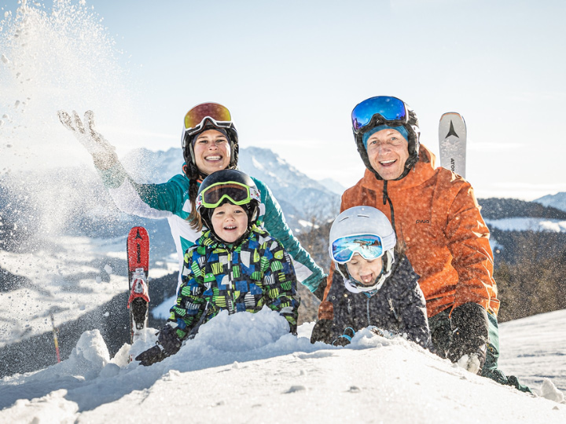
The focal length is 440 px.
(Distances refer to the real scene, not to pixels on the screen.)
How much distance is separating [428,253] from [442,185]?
552 mm

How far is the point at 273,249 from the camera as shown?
338cm

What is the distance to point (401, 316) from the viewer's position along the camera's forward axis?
3.05 meters

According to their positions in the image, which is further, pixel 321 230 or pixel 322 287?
pixel 321 230

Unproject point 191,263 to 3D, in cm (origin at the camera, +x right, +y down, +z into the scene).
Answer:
(-72, 40, 344)

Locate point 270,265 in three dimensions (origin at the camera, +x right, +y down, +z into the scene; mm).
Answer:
(-93, 403, 3330)

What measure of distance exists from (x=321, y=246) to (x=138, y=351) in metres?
26.1

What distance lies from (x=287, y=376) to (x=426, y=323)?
1538 millimetres

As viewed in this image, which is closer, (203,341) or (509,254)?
(203,341)

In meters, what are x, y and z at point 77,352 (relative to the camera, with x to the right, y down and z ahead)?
(-2.14, 1.46, 4.55)

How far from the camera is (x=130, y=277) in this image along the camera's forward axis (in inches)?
208

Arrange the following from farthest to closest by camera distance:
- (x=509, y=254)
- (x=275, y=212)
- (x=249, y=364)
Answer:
(x=509, y=254) → (x=275, y=212) → (x=249, y=364)

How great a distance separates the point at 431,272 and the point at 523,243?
46748mm

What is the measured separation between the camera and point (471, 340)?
280 centimetres

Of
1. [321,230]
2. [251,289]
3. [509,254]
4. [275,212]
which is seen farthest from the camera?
[509,254]

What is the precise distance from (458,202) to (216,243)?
191 cm

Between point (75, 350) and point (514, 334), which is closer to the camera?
point (75, 350)

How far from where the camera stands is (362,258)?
322cm

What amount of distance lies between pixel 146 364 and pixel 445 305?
7.19 ft

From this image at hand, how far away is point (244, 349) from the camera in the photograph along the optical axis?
2508mm

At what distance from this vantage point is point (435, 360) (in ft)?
7.77

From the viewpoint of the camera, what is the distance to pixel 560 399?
3057mm

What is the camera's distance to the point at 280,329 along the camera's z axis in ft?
8.99
